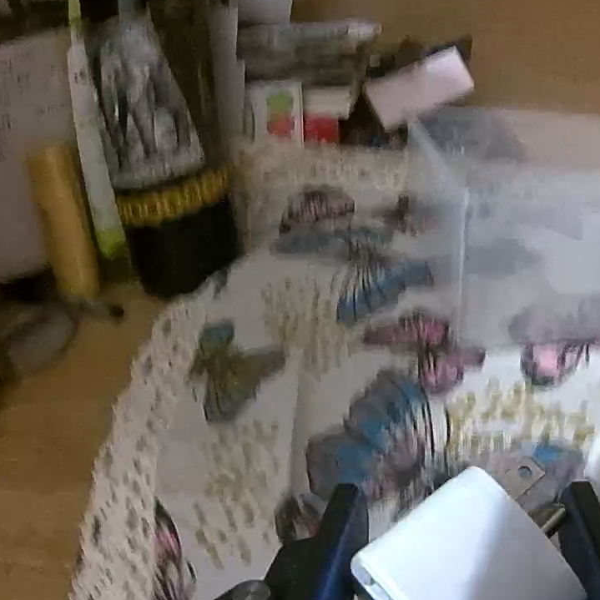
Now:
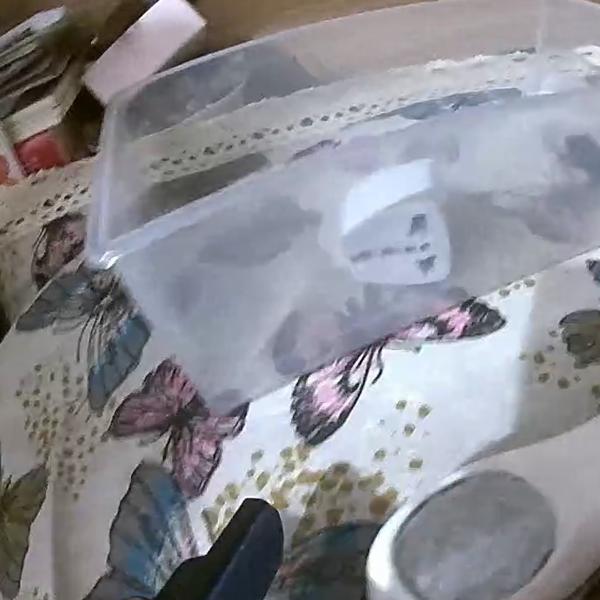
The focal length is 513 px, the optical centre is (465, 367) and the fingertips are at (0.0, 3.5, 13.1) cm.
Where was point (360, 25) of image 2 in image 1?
[586, 126]
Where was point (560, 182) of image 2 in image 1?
out of view
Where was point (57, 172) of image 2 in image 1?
[332, 149]
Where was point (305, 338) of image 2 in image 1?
[534, 325]
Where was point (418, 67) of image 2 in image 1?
out of view
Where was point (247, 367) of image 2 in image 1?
[489, 330]
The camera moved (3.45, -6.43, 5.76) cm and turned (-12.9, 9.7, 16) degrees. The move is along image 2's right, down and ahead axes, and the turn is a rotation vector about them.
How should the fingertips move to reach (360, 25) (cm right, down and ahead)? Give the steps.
In image 1: (586, 126)
Lens distortion: too large to triangulate
Depth by eye ≈ 22.3 cm
Right of the camera ≈ -5.6 cm
Down from the camera ≈ -18.1 cm
Offset = (right, down, depth) − fingertips = (-5.6, -18.1, 22.3) − (0.0, 3.5, 13.1) = (-5.6, -21.6, 9.2) cm
Between the fingers? no
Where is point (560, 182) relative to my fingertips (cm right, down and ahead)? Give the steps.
In image 1: out of view, so can't triangulate
Depth by eye ≈ 16.4 cm
Right of the camera ≈ 3.2 cm
Down from the camera ≈ -6.3 cm
Offset = (right, down, depth) − fingertips = (3.2, -6.3, 16.4) − (0.0, 3.5, 13.1) = (3.2, -9.8, 3.3) cm
Between the fingers? no
